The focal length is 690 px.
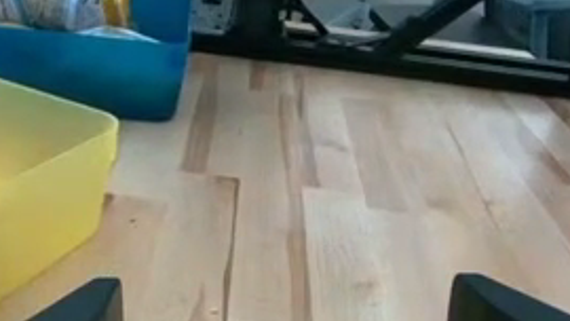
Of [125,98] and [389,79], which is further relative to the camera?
[389,79]

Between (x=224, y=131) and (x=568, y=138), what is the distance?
0.323 metres

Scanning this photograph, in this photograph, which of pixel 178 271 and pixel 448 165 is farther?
pixel 448 165

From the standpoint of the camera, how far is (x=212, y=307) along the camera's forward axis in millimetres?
347

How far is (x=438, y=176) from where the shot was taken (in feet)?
1.748

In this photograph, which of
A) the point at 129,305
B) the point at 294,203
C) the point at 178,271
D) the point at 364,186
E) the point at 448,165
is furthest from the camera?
the point at 448,165

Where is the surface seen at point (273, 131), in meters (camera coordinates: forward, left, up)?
(0.563, 0.011, 0.023)

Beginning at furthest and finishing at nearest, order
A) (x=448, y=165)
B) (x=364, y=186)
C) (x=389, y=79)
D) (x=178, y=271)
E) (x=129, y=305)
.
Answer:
1. (x=389, y=79)
2. (x=448, y=165)
3. (x=364, y=186)
4. (x=178, y=271)
5. (x=129, y=305)

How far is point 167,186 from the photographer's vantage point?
0.451m

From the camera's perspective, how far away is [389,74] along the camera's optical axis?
749mm

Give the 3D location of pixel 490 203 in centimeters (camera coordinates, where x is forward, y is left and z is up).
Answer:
(50.4, -14.6, -3.2)

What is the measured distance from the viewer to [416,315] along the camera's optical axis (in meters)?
0.368

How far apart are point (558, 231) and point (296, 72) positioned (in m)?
0.321

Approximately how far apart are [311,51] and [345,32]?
6.0cm

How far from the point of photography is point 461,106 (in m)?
0.687

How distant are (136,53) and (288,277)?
0.225 m

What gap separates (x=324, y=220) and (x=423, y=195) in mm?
92

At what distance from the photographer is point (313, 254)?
15.99 inches

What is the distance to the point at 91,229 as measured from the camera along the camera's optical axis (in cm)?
38.1

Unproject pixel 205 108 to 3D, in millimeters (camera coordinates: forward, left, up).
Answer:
(585, 69, 44)

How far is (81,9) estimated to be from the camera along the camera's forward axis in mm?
555

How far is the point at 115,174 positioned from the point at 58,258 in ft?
0.355
